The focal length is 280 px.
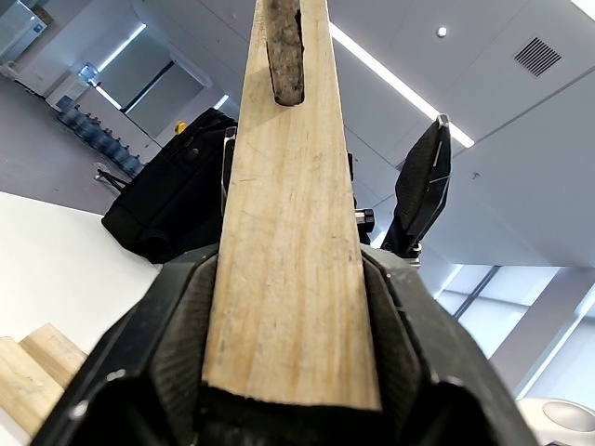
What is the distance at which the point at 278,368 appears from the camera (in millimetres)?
66

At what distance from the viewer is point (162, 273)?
0.072m

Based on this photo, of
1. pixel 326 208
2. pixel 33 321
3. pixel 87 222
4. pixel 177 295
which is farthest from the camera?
pixel 87 222

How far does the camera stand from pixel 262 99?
0.109m

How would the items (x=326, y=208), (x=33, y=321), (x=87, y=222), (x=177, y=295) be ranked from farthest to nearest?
(x=87, y=222)
(x=33, y=321)
(x=326, y=208)
(x=177, y=295)

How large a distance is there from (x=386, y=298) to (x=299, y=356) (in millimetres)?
25

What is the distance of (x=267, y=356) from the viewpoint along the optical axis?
0.067m

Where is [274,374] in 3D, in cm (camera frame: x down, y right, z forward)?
(3.2, -0.5, 6.6)

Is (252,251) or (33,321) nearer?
(252,251)

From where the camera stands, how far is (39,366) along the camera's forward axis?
258 millimetres

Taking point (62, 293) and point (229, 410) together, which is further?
point (62, 293)

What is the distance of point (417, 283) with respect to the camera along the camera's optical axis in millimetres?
68

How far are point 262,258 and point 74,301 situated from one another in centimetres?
46.0

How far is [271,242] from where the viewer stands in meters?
0.082

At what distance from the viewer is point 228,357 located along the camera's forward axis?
67mm

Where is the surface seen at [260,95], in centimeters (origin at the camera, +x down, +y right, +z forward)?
(-5.6, -1.5, 11.0)

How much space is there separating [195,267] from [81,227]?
2.313ft

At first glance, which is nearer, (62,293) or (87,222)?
(62,293)

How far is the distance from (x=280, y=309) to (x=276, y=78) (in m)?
0.084

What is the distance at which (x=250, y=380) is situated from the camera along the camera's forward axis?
6.5 centimetres

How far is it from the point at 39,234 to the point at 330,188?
1.920 feet

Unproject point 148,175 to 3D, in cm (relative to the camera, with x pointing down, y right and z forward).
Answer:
(-16.4, -39.0, 73.5)
